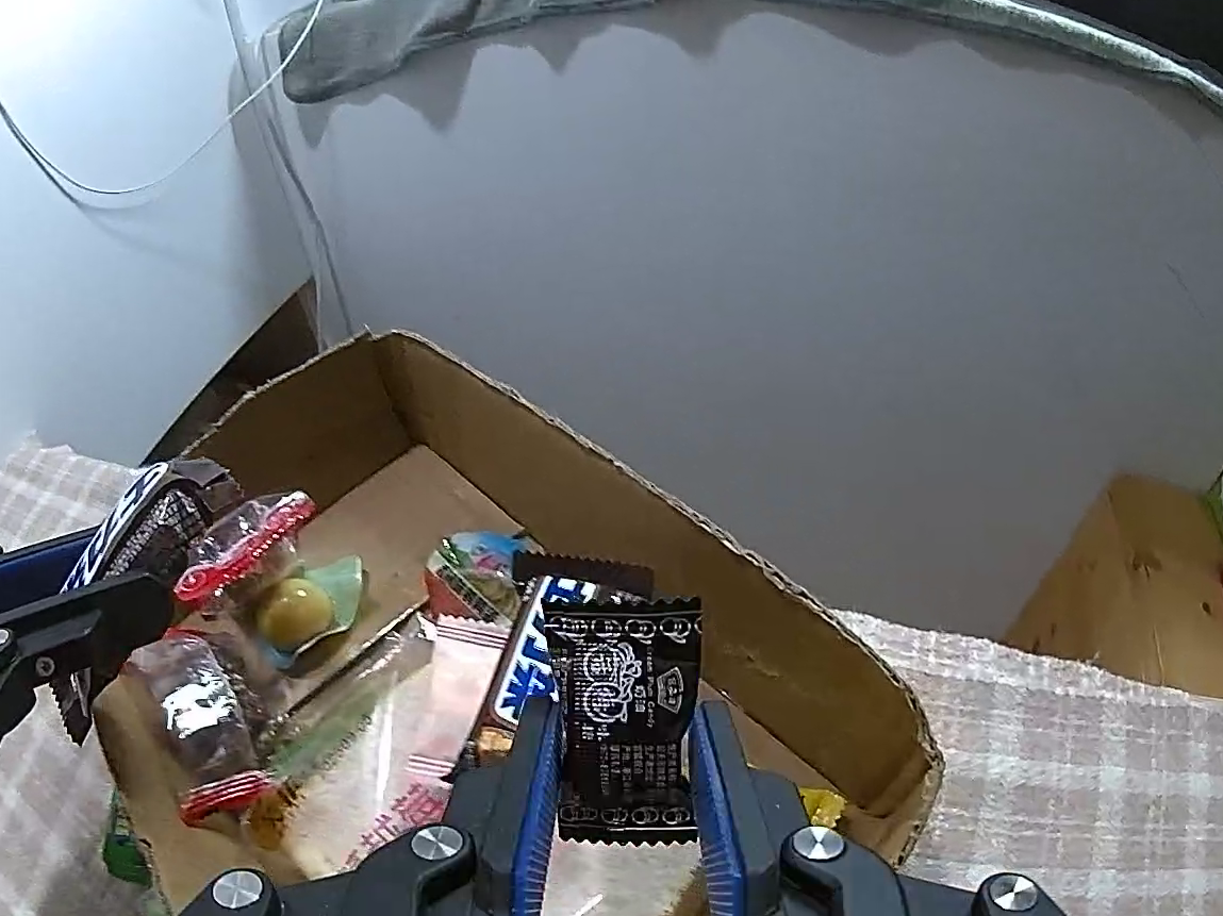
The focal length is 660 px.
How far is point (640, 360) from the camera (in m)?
0.682
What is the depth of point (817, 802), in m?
0.170
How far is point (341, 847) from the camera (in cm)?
14.9
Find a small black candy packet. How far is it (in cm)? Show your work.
Location: (627, 665)
Opposite edges: (563, 720), (690, 720)
Size in the image = 690 - 563 = 127 px
Real size ≈ 2.3 cm
Distance from the camera = focal length · real size / size in the image = 660 · 2.3 / 127 = 12.0 cm
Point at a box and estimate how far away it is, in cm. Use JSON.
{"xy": [402, 444], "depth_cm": 28.5}
